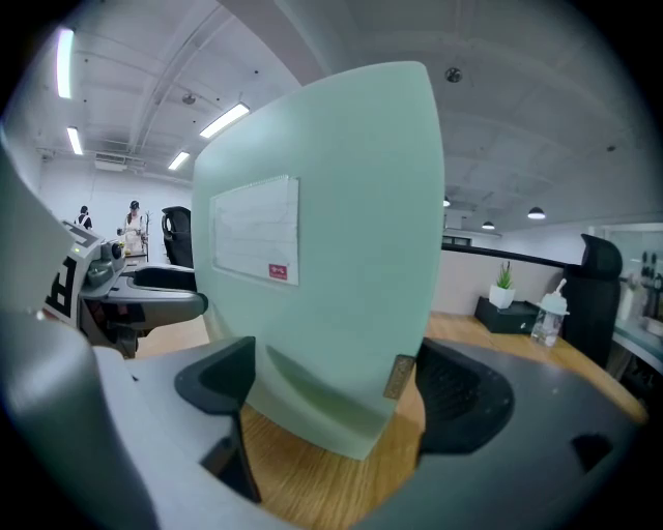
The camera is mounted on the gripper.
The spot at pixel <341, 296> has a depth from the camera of 7.3 cm.
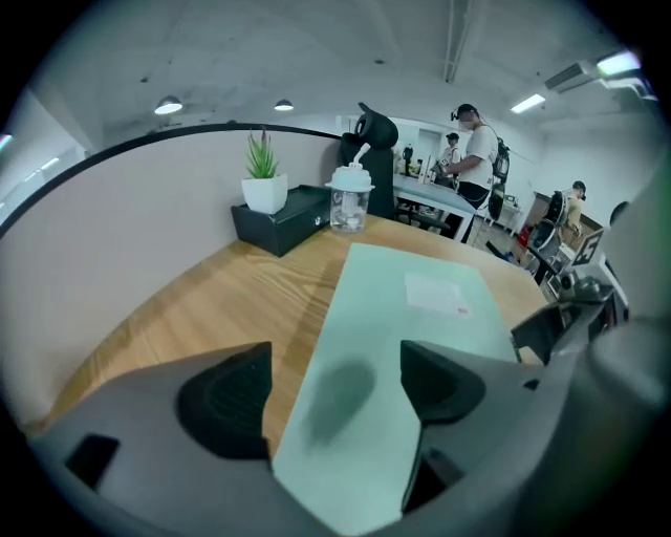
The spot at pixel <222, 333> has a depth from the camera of 16.5 cm.
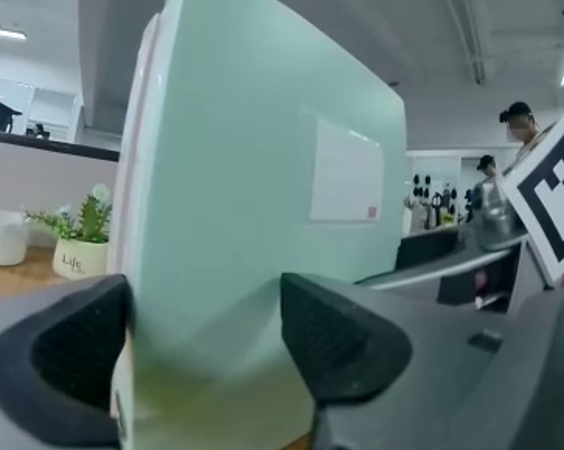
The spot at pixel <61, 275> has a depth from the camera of 30.5 cm.
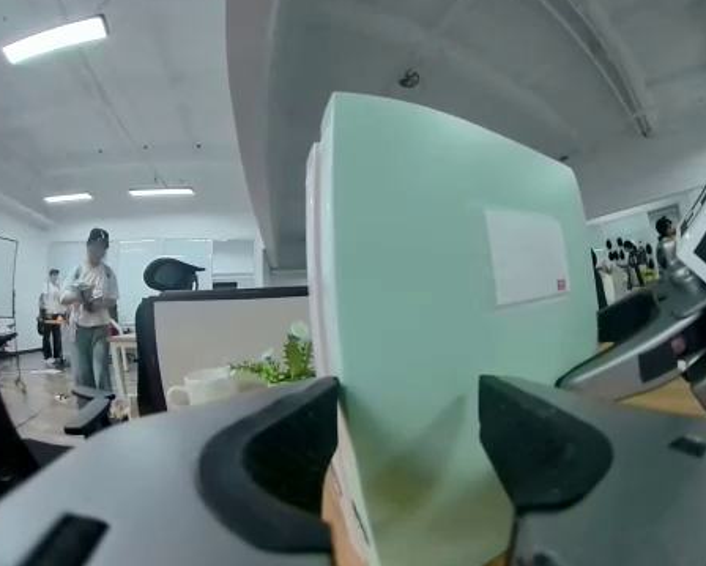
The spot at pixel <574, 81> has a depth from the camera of 158.5 cm.
